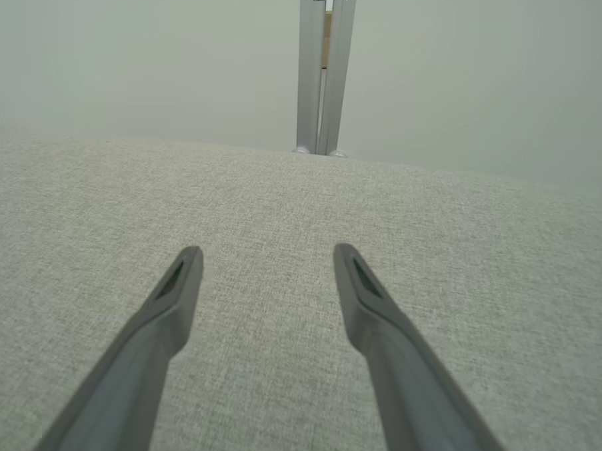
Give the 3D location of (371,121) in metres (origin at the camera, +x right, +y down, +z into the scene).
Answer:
(0.115, -0.173, 0.567)

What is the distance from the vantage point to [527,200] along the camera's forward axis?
252 mm

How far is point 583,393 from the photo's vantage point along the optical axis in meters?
0.13

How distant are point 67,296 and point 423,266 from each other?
0.599ft

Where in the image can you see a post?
(310, 79)

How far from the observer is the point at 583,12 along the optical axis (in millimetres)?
434

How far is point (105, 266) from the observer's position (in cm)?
16.5

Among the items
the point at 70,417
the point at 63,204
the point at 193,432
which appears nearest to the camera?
the point at 70,417

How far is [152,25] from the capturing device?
1.755ft

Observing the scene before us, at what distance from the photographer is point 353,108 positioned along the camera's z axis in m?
0.56

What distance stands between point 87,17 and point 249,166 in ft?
1.81

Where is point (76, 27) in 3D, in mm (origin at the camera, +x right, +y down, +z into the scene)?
(-421, -376, 558)

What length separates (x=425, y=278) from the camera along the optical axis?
176mm

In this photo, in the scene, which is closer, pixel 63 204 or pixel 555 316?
pixel 555 316

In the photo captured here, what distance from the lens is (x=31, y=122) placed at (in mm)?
710

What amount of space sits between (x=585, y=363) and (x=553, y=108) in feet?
1.59

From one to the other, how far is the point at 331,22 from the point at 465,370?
506 mm

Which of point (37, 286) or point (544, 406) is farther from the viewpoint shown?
point (37, 286)
